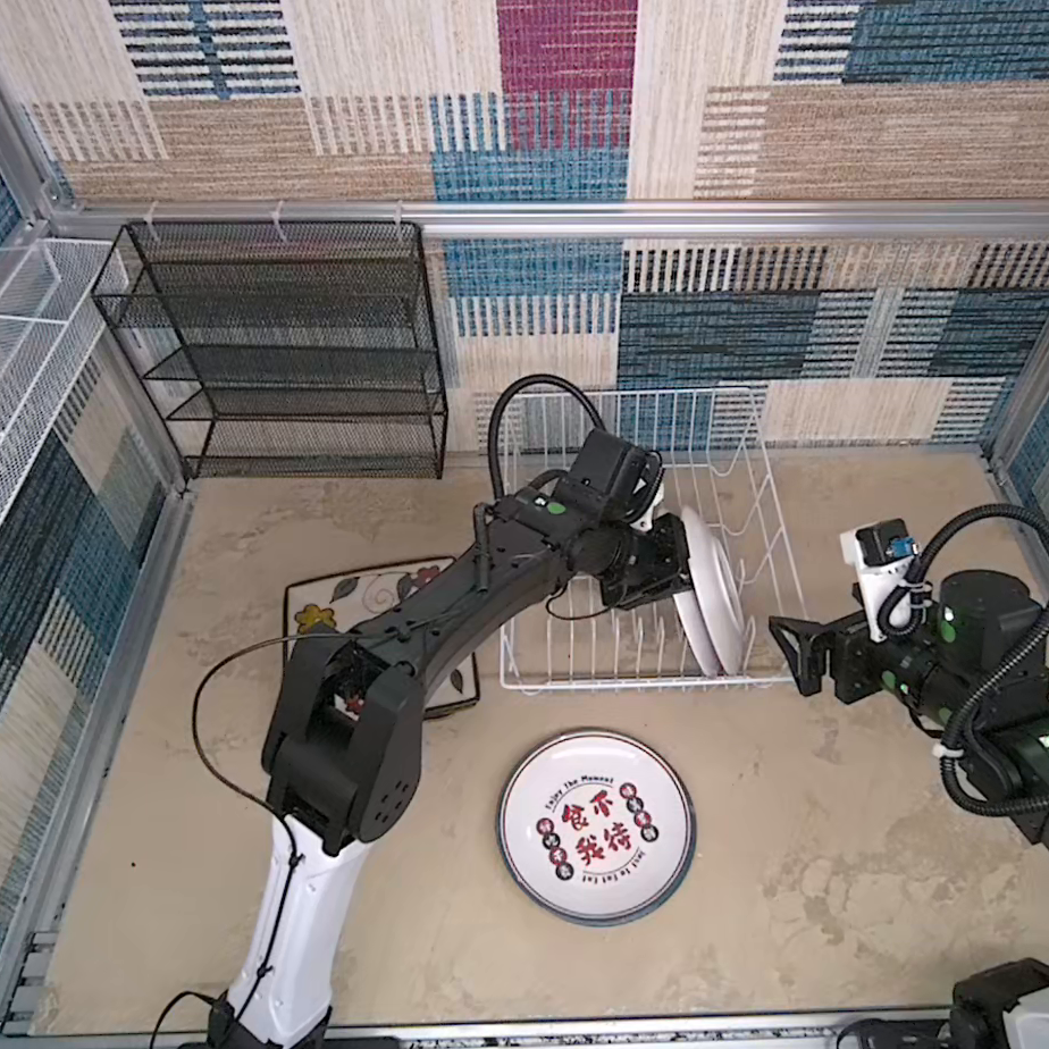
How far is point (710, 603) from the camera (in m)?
0.900
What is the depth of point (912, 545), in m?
0.652
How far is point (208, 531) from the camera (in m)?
1.175
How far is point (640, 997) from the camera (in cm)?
80.1
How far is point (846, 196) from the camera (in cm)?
96.8
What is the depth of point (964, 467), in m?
1.238
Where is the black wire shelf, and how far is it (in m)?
(266, 347), 1.112 m
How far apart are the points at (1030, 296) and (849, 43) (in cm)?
43.0
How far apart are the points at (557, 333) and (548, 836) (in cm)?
61.6
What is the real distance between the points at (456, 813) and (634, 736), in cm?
20.5
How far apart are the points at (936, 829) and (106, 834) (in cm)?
87.5
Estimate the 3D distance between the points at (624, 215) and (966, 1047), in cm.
87.4
